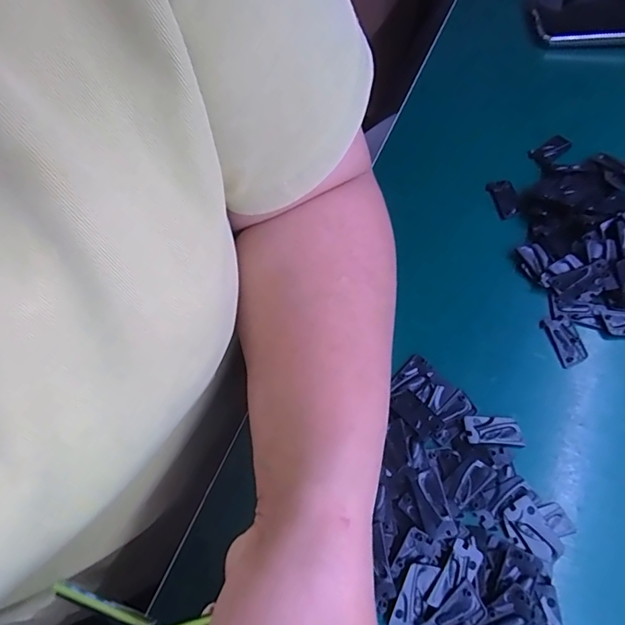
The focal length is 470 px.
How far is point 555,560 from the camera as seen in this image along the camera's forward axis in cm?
24.1

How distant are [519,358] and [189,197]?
0.226 m

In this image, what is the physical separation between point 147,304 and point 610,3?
0.547 metres

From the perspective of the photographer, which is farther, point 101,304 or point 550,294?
point 550,294

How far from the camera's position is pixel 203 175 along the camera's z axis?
17.5cm

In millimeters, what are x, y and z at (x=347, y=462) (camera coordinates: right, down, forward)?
(13, 57, 178)

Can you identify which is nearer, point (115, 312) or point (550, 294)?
point (115, 312)

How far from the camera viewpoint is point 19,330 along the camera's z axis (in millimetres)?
157

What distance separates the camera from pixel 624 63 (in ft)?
1.418

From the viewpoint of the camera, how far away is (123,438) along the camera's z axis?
0.199m

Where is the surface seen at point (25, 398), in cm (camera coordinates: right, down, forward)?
(-10.1, 3.0, 16.5)

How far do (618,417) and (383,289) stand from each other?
0.165 meters

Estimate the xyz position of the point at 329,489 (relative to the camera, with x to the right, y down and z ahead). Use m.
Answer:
(0.006, 0.065, 0.171)

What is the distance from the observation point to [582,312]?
30.6 centimetres

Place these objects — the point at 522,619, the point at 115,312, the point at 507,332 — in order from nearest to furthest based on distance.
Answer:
the point at 115,312 < the point at 522,619 < the point at 507,332

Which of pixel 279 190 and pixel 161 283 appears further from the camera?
pixel 279 190

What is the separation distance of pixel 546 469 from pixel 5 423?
0.866ft

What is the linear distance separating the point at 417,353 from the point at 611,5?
1.425ft

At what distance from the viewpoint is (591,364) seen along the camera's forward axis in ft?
0.958

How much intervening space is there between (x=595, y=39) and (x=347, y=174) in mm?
334

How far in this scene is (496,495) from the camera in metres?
0.254

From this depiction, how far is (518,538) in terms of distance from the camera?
0.246 metres

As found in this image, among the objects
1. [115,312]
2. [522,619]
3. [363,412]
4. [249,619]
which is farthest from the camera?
[522,619]
